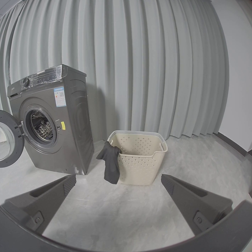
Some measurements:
| the spot at pixel (185,169) distance from lens (cm) | 77 |
| the laundry basket at (140,159) distance from viewpoint (cm) | 53 |
| depth diff the spot at pixel (142,130) - the spot at pixel (128,75) (cm) | 32 |
| the spot at pixel (115,128) vs the spot at pixel (68,164) farther | spot at pixel (115,128) |
| the spot at pixel (172,117) camera range (cm) | 117 |
| spatial distance the spot at pixel (172,117) to the laundry basket at (140,159) (cm) | 89 |
| the spot at pixel (123,44) depth from viewpoint (cm) | 78 |
